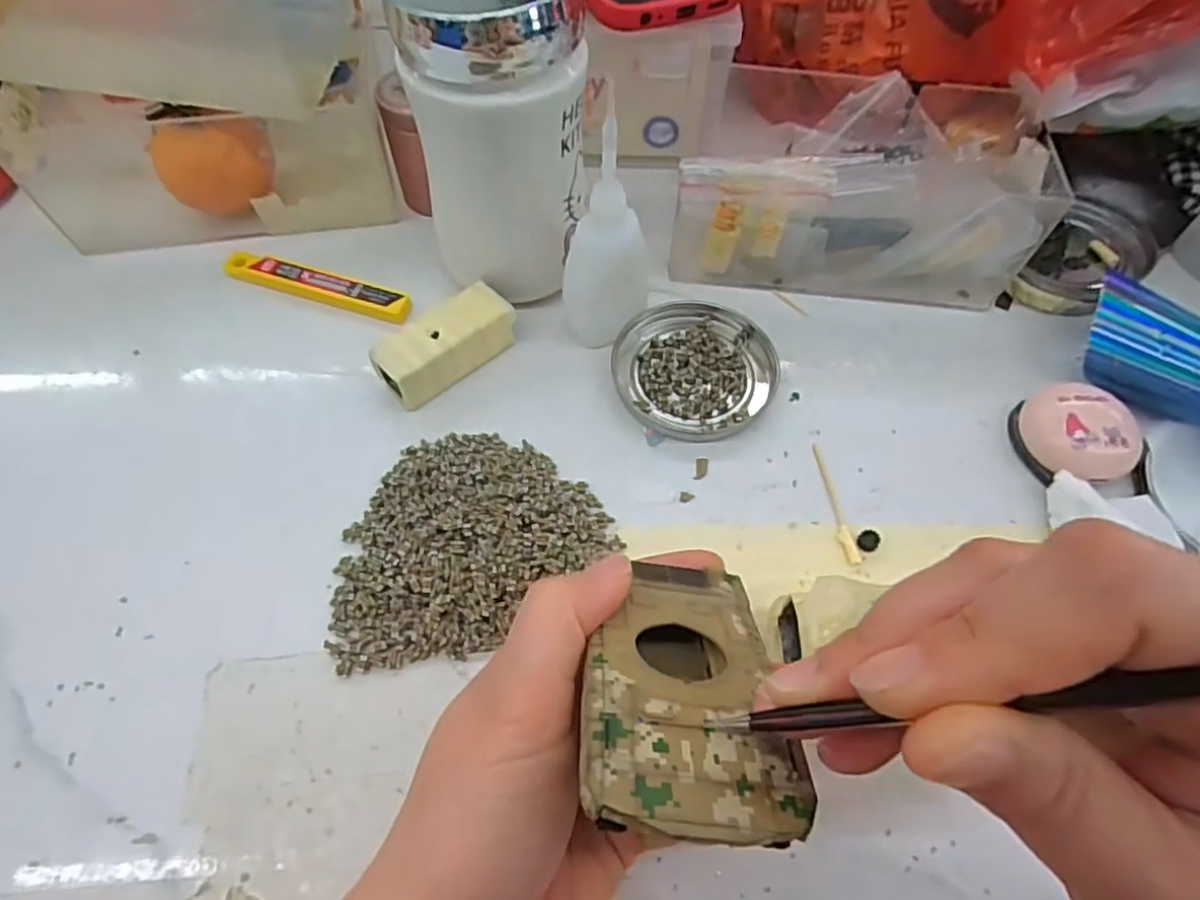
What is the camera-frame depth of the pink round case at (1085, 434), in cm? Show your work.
Edges: (1008, 433), (1142, 434)
Actual span parallel to the image plane: about 6.1 cm
Span in the image = sqrt((1142 - 1008)^2 + (434 - 433)^2) = 134 px
Focal length: about 670 px
Depth = focal length * actual span / span in the image = 670 * 6.1 / 134 = 30.5 cm
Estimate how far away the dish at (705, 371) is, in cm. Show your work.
Edges: (610, 369), (780, 369)
Actual span parallel to the image plane: about 8.4 cm
Span in the image = 780 - 610 = 170 px
Depth = focal length * actual span / span in the image = 670 * 8.4 / 170 = 33.1 cm
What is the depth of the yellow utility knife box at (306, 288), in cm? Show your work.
Edges: (227, 259), (409, 311)
Actual span parallel to the image plane: about 9.9 cm
Span in the image = sqrt((409 - 227)^2 + (311 - 259)^2) = 189 px
Depth = focal length * actual span / span in the image = 670 * 9.9 / 189 = 35.1 cm
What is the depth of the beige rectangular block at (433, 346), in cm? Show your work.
Edges: (386, 383), (508, 301)
Actual span parallel to the image plane: about 7.0 cm
Span in the image = sqrt((508 - 386)^2 + (383 - 301)^2) = 147 px
Depth = focal length * actual span / span in the image = 670 * 7.0 / 147 = 31.9 cm
